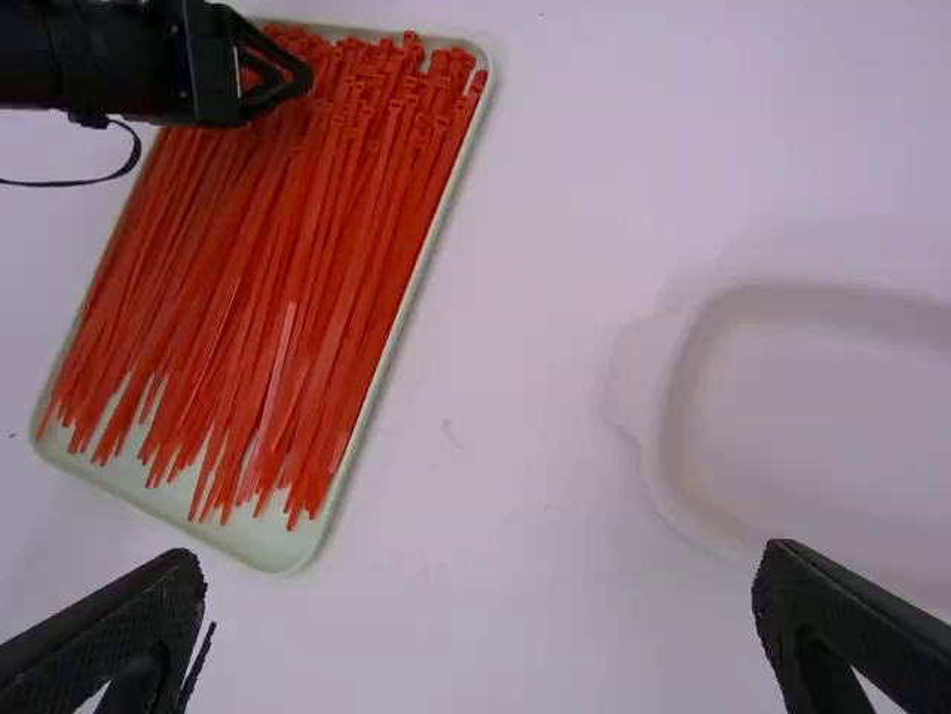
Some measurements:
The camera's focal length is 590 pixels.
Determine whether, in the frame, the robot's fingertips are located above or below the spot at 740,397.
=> Below.
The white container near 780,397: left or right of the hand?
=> Right.
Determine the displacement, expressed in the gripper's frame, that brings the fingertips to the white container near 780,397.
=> Right by 6.2 inches, down by 3.0 inches, forward by 7.8 inches.
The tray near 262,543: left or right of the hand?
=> Left.
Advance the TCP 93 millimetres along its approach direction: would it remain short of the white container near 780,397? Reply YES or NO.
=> YES.
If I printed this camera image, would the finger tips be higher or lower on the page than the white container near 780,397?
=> Lower.
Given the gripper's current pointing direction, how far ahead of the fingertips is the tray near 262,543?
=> 8.3 inches.
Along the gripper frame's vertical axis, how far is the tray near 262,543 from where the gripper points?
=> Down by 7.5 inches.
